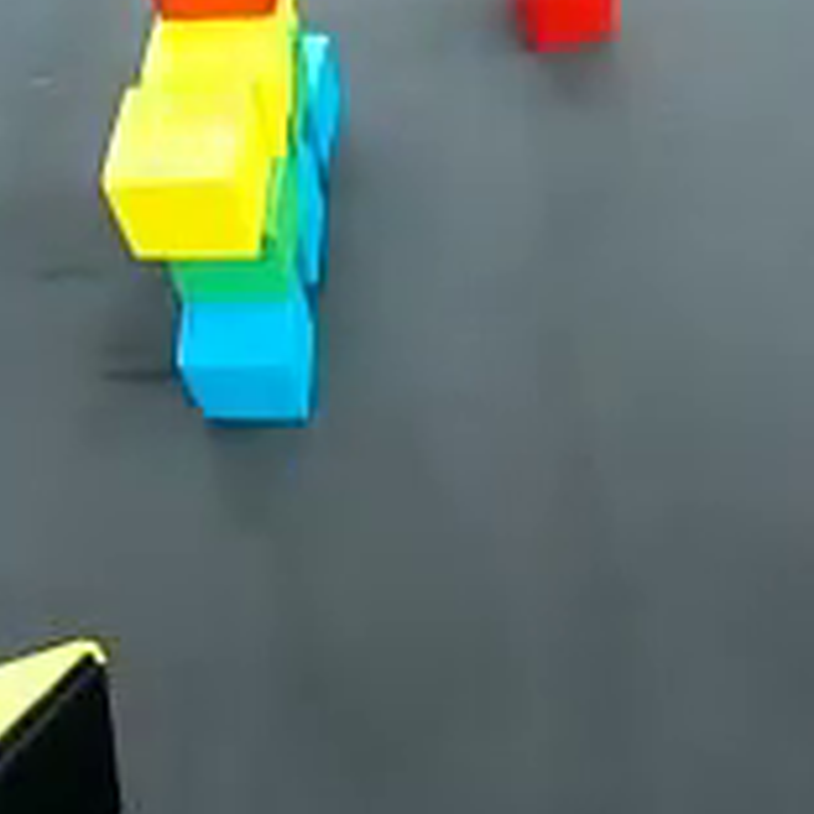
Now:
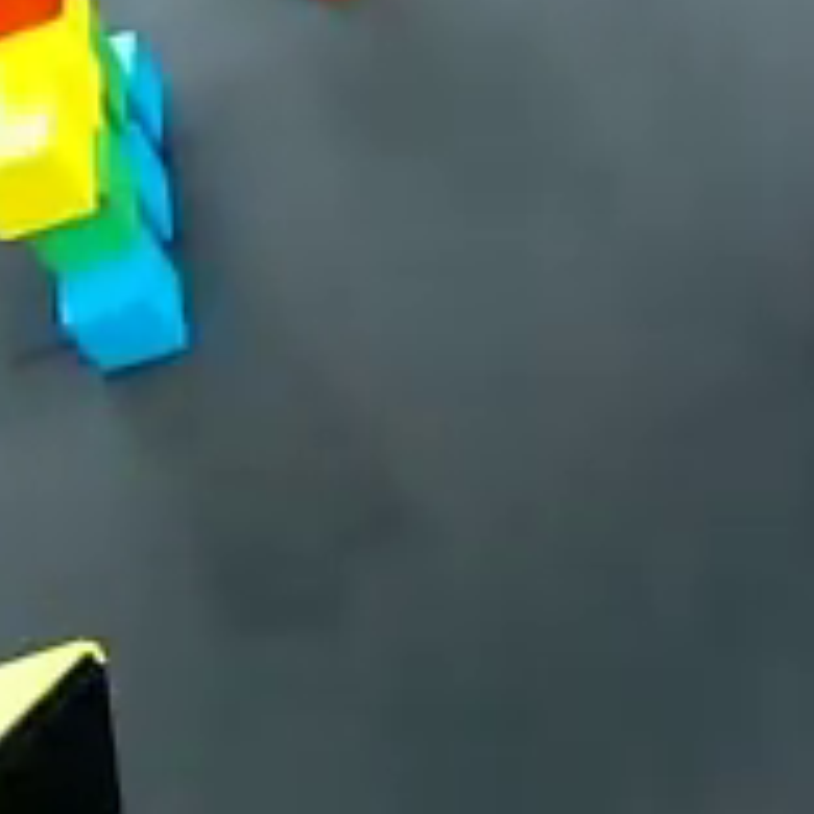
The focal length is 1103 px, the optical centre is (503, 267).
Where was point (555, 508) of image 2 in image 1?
[679, 710]
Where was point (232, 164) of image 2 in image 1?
[397, 212]
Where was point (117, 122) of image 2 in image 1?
[293, 146]
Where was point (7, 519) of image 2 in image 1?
[59, 549]
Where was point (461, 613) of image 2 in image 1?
[552, 799]
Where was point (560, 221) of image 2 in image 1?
[750, 389]
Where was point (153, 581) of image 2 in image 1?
[213, 671]
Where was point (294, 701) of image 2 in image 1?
out of view
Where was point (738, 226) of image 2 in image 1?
out of view
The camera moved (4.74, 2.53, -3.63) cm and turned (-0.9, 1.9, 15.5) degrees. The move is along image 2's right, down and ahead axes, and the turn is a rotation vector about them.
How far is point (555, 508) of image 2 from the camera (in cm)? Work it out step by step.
Match in image 1: (679, 710)
Lens distortion: too large to triangulate
Depth ~ 29.2 cm
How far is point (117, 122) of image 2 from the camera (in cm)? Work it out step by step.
Match in image 1: (293, 146)
Lens distortion: too large to triangulate
Depth ~ 33.0 cm
